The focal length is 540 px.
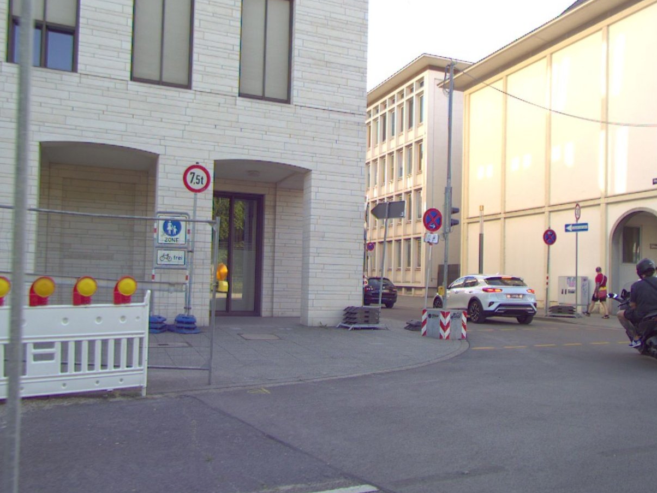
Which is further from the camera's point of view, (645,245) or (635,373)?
(645,245)

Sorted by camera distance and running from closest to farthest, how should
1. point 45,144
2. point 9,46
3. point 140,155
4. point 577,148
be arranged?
point 9,46, point 45,144, point 140,155, point 577,148

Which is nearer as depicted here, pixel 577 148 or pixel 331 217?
pixel 331 217

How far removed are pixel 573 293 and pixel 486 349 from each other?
1353 cm

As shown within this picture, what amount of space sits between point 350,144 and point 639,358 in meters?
7.61

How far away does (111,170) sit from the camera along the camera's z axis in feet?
45.5

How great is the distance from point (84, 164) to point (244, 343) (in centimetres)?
736

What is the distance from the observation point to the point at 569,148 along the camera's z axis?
74.8 feet

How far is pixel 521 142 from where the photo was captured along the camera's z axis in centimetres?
2533

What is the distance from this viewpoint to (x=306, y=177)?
43.0ft

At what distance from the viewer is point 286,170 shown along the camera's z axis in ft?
47.5

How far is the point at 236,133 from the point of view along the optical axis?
12318 millimetres

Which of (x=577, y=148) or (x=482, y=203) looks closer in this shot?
(x=577, y=148)

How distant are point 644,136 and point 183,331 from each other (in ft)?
58.1

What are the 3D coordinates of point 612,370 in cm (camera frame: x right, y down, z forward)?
(415, 175, 807)

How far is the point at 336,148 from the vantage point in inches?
525

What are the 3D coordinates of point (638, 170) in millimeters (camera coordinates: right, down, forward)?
(11047, -2603, 19882)

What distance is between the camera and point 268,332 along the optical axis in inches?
423

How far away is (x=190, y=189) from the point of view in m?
11.2

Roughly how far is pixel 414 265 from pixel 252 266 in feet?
75.7

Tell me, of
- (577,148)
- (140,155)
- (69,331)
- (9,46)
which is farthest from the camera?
(577,148)

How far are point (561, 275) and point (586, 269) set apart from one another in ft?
3.09

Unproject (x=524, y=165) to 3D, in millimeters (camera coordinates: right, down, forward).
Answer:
(8906, -3518, 25086)
